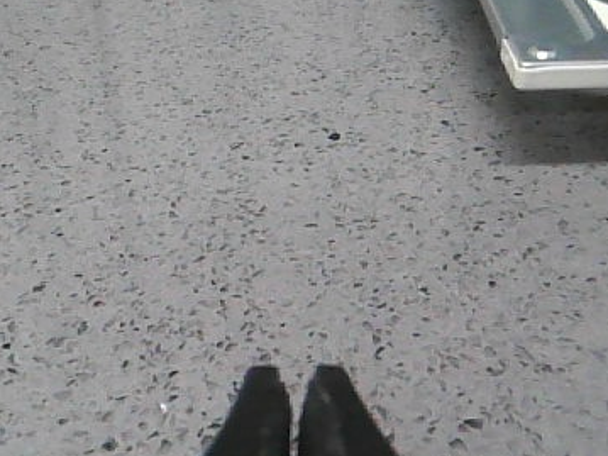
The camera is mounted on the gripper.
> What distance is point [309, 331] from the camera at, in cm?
19.7 centimetres
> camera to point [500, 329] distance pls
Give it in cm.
19.6 centimetres
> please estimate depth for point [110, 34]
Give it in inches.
13.2 inches
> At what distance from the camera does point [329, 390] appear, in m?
0.104 metres
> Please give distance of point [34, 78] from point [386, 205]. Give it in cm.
14.9 centimetres
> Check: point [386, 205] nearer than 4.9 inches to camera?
No
